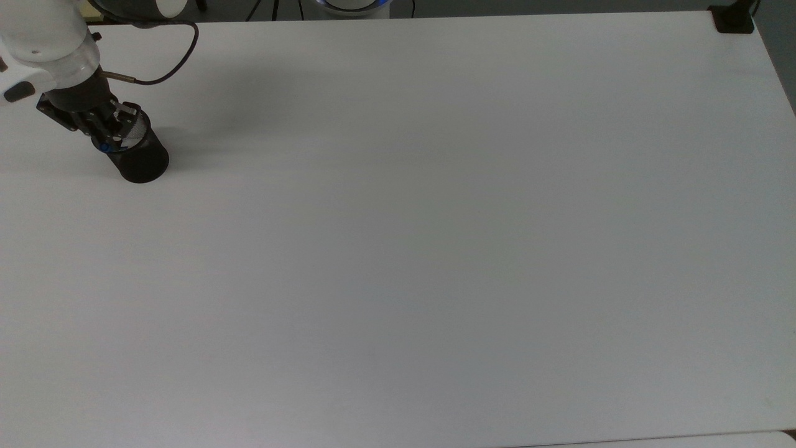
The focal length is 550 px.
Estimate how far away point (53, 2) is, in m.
0.56
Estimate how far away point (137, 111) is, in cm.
75.6
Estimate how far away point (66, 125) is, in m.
0.77
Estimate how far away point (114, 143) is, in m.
0.81
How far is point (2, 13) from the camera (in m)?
0.55
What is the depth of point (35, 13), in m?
0.56
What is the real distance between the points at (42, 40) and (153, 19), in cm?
11.4
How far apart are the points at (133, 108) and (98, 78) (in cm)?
7.2
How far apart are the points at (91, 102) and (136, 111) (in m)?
0.06
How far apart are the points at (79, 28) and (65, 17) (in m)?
0.03
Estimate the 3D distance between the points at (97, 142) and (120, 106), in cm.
10.1
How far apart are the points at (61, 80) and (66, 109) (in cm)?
6.6
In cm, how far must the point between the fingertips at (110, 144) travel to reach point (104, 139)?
1.1
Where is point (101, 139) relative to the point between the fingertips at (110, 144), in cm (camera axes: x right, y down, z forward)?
-0.7, -0.5, -1.3
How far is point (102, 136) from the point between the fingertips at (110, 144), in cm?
1.7
